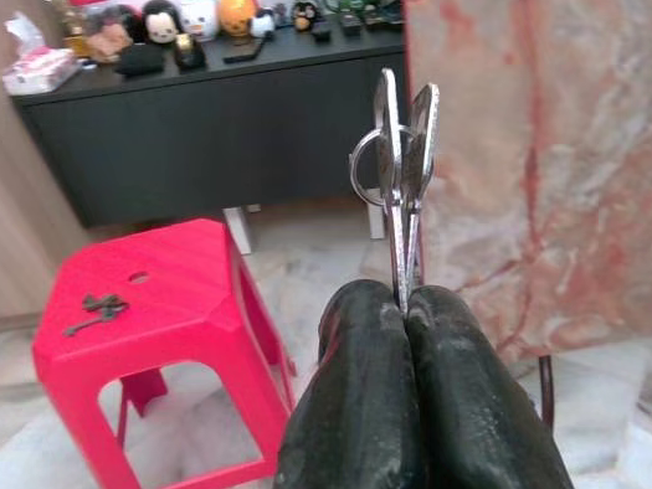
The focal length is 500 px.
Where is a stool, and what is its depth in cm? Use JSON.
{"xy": [195, 308], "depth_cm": 64.3}
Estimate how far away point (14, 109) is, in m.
1.06
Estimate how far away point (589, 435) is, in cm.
89.0
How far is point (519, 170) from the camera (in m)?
0.59
